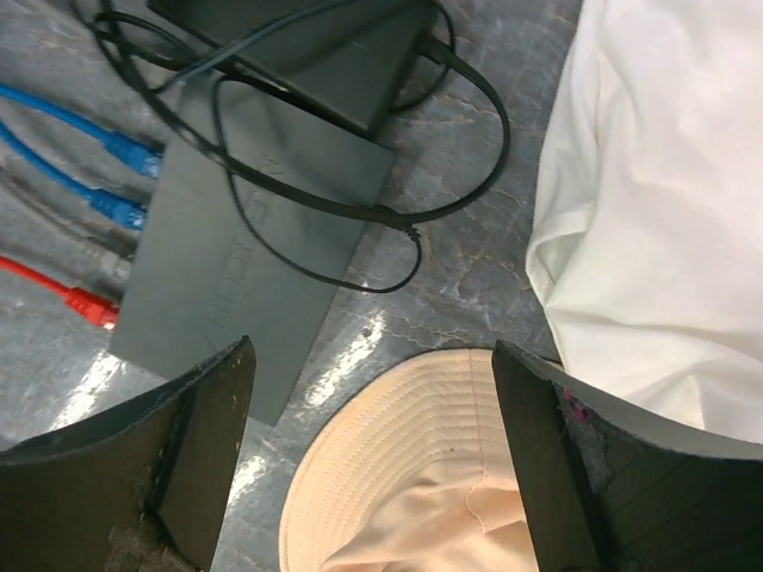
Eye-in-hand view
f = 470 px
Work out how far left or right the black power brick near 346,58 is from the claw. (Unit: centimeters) 1.0 centimeters left
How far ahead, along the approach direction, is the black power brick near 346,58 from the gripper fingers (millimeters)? Around 108 millimeters
